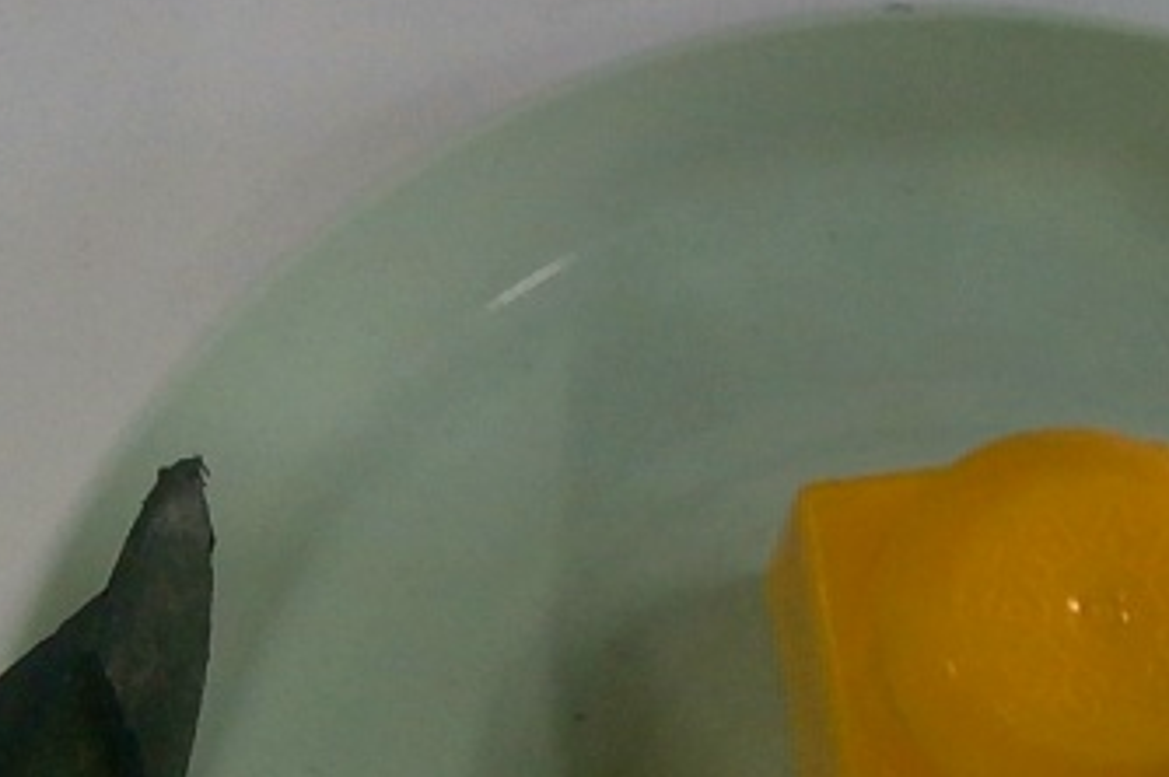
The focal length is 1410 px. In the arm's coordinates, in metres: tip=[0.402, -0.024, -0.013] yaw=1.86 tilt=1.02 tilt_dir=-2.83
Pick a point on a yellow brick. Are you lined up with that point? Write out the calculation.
Yellow brick: at (1072, 771)
Going straight down, the gripper lands at: (767, 626)
Offset right in the image ~ 0.017 m
Offset up in the image ~ -0.012 m
Image right, in the arm's axes = (cos(yaw), sin(yaw)) = (cos(1.86), sin(1.86)) = (-0.285, 0.958)
Image up, in the arm's axes = (-sin(yaw), cos(yaw)) = (-0.958, -0.285)
Move = offset right * image right + offset up * image up = 0.017 * (-0.285, 0.958) + (-0.012) * (-0.958, -0.285) = (0.007, 0.020) m
Target = tip + move = (0.402, -0.024) + (0.007, 0.020) = (0.409, -0.004) m
Length of the move = sqrt(0.007**2 + 0.020**2) = 0.021 m
Lined up (within 0.02 m)? 0.021 >= 0.02, so no
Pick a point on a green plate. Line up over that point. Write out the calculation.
Green plate: at (551, 390)
Going straight down, the gripper lands at: (767, 626)
Offset right in the image ~ -0.020 m
Offset up in the image ~ 0.036 m
Image right, in the arm's axes = (cos(yaw), sin(yaw)) = (cos(1.86), sin(1.86)) = (-0.285, 0.958)
Image up, in the arm's axes = (-sin(yaw), cos(yaw)) = (-0.958, -0.285)
Move = offset right * image right + offset up * image up = -0.020 * (-0.285, 0.958) + 0.036 * (-0.958, -0.285) = (-0.029, -0.029) m
Target = tip + move = (0.402, -0.024) + (-0.029, -0.029) = (0.373, -0.053) m
Length of the move = sqrt((-0.029)**2 + (-0.029)**2) = 0.041 m
Lined up already (within 0.02 m)? 0.041 >= 0.02, so no
